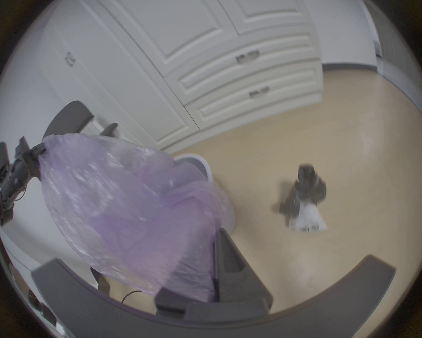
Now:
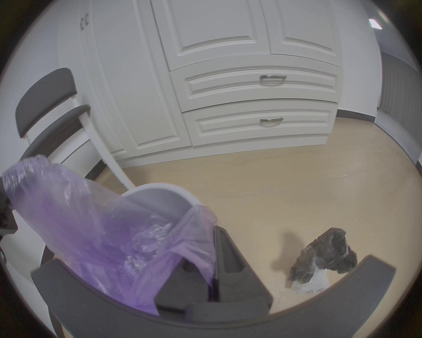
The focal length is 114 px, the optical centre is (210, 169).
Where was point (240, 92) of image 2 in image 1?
[224, 76]
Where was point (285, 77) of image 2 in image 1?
[258, 51]
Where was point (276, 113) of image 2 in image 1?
[262, 84]
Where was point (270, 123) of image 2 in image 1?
[259, 94]
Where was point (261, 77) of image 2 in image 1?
[237, 58]
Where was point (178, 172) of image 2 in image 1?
[194, 154]
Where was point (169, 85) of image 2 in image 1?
[167, 88]
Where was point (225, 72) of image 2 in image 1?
[207, 64]
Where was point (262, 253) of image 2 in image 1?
[263, 198]
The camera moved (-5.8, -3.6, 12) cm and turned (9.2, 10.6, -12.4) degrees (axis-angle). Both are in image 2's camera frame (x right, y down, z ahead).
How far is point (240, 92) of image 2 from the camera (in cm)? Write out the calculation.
Match in image 1: (224, 76)
Lens distortion: too large to triangulate
Depth: about 39.5 cm
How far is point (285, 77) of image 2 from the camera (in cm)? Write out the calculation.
Match in image 1: (258, 51)
Lens distortion: too large to triangulate
Depth: about 32.1 cm
